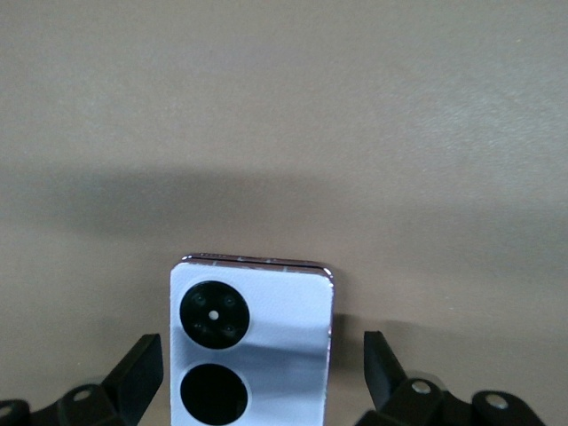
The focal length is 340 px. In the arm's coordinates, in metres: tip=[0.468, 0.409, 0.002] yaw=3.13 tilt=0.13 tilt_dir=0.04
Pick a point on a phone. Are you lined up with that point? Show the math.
Phone: pixel (253, 351)
Spot straight below the gripper: (263, 339)
Error right in the image ≈ -0.001 m
Error up in the image ≈ 0.003 m
Image right, in the arm's axes = (cos(yaw), sin(yaw)) = (cos(3.13), sin(3.13)) = (-1.000, 0.012)
Image up, in the arm's axes = (-sin(yaw), cos(yaw)) = (-0.012, -1.000)
Move = error right × image right + error up × image up = -0.001 × (-1.000, 0.012) + 0.003 × (-0.012, -1.000) = (0.001, -0.003) m
Target = tip + move = (0.468, 0.409) + (0.001, -0.003) = (0.469, 0.406) m
Length of the move = √(0.001² + (-0.003)²) = 0.003 m
Lined up (within 0.02 m)? 0.003 < 0.02, so yes
